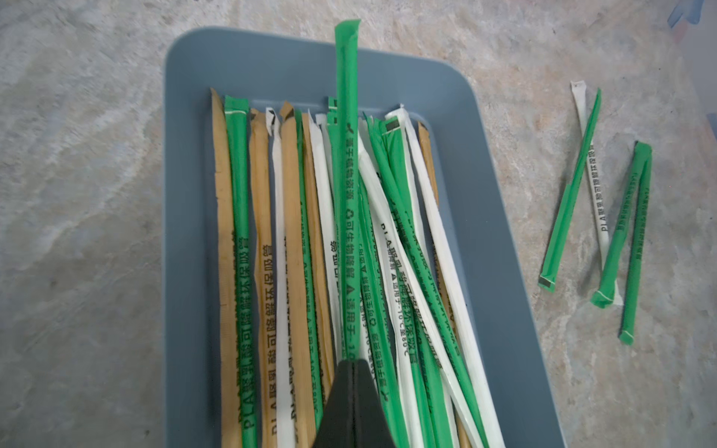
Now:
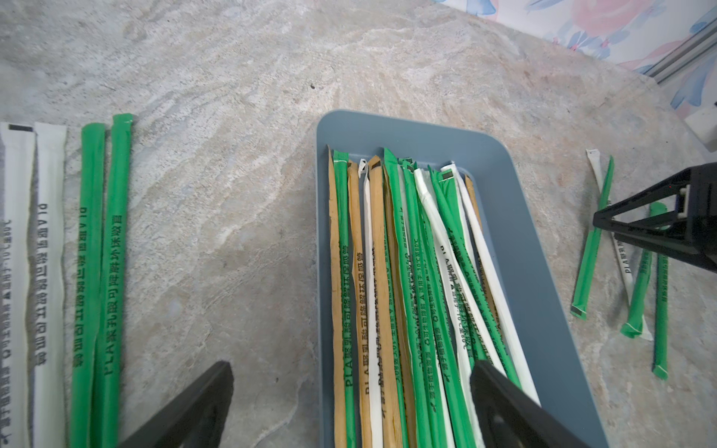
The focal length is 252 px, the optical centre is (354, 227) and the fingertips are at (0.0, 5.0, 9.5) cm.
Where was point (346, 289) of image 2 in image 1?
[244, 299]
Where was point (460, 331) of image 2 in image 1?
[401, 333]
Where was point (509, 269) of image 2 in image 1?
[468, 241]
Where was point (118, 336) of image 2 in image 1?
out of view
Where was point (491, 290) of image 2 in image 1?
[443, 272]
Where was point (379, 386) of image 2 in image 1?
[291, 421]
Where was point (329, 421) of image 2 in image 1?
out of view
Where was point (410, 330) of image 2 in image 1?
[337, 341]
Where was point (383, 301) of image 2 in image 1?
[298, 309]
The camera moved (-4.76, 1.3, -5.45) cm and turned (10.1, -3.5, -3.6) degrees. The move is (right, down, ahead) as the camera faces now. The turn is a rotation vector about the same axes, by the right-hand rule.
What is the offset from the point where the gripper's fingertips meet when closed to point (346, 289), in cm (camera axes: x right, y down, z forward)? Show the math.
Same point in image 1: (244, 299)
Lens distortion: small
With the camera's turn undone = (244, 299) rotated by (-10.1, 3.5, 3.6) degrees = (249, 340)
Shift in x = 249 - 346 = -97 px
Pixels from centre = 249 - 354 = -105 px
Depth = (focal length * move right - pixels from centre * move ahead) / shift = (252 * (-4.76) - (-105) * (-5.45)) / (-97) = (-1199.52 - 572.25) / (-97) = -1771.77 / (-97) = 18.3 cm
Right of the camera ~ -0.6 cm
Down from the camera ~ 4.3 cm
Offset = (right, down, depth) - fingertips = (-0.6, 4.3, 18.3) - (0.0, 5.0, 9.5) = (-0.6, -0.7, 8.8) cm
Is that point where the fingertips would close? no
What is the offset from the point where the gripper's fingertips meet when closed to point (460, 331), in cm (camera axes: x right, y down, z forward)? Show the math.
Same point in image 1: (401, 333)
Lens distortion: small
With the camera's turn undone = (401, 333) rotated by (-10.1, 3.5, 3.6) degrees = (414, 396)
Shift in y = 396 - 331 = 65 px
Pixels from centre = 396 - 227 = 169 px
Depth = (focal length * move down - pixels from centre * move ahead) / shift = (252 * 1.3 - 169 * (-5.45)) / 65 = (327.6 - (-921.05)) / 65 = 1248.65 / 65 = 19.2 cm
Right of the camera ~ 8.1 cm
Down from the camera ~ 7.5 cm
Offset = (right, down, depth) - fingertips = (8.1, 7.5, 19.2) - (0.0, 5.0, 9.5) = (8.1, 2.5, 9.7) cm
Is that point where the fingertips would close? no
